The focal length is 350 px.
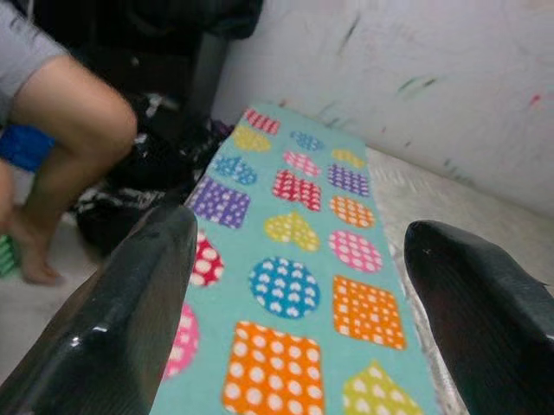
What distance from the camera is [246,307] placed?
0.560 m

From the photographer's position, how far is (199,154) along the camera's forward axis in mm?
1031

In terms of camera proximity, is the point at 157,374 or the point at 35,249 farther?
the point at 35,249

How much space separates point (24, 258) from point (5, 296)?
10.5 cm

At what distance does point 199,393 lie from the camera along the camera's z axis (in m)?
0.427

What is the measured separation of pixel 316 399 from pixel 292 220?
0.398 metres

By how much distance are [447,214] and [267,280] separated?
0.777 meters

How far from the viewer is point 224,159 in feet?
2.947

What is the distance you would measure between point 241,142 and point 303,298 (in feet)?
1.764

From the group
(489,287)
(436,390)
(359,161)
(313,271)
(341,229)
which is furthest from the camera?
(359,161)

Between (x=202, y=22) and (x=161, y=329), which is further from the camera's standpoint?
(x=202, y=22)

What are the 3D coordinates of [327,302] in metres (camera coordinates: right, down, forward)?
(0.082, 0.166, 0.633)

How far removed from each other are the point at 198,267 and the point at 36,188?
481 millimetres

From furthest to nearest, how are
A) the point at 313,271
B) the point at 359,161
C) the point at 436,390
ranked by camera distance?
1. the point at 359,161
2. the point at 313,271
3. the point at 436,390

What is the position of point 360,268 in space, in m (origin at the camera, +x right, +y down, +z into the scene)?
(0.166, 0.126, 0.750)

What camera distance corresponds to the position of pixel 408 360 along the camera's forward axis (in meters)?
0.588

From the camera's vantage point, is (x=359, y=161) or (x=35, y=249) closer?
(x=35, y=249)

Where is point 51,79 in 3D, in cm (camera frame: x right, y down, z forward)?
(-39.7, -22.5, 60.6)

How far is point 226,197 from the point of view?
2.565 ft

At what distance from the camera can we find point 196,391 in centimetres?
42.8

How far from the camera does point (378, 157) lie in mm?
1364

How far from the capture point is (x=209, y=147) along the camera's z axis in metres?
1.033

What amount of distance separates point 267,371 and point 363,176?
788 millimetres
